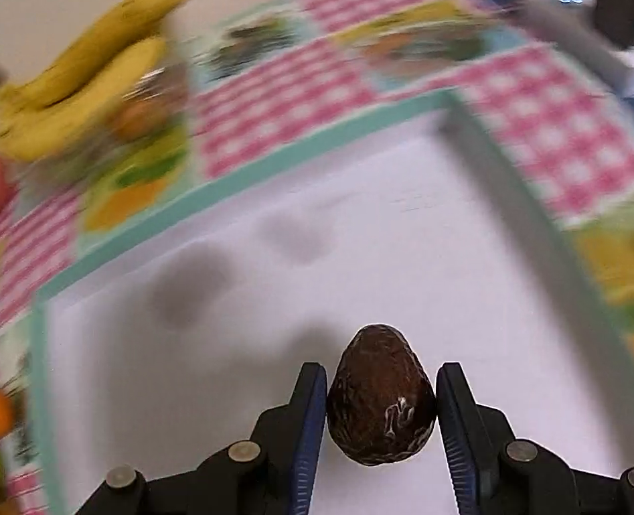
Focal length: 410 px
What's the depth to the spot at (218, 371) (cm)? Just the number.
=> 19.5
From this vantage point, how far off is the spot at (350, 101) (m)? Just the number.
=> 0.247
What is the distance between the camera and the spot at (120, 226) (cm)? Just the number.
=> 26.4
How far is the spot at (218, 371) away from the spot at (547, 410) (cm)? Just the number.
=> 15.3
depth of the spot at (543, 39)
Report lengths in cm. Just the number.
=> 23.2
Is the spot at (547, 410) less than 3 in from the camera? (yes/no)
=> No.
